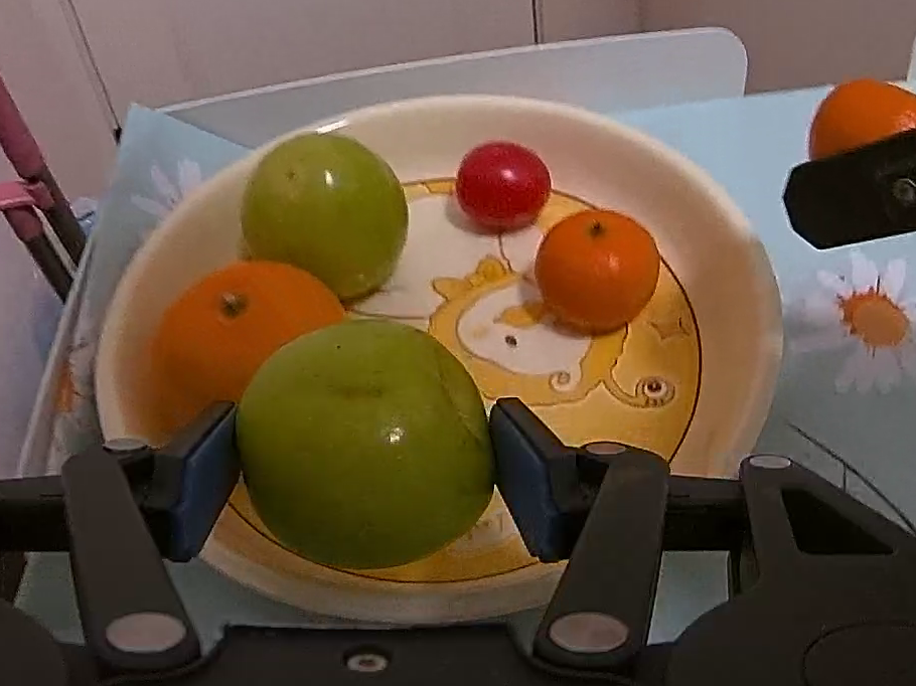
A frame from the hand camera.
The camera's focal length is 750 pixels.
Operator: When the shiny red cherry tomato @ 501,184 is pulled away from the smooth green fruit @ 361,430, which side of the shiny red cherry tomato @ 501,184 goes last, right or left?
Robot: Left.
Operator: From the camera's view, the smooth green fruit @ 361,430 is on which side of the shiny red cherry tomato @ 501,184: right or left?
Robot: Left.
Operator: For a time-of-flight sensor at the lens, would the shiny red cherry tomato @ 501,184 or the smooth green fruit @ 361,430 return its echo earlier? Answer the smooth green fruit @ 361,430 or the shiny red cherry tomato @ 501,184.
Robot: The smooth green fruit.
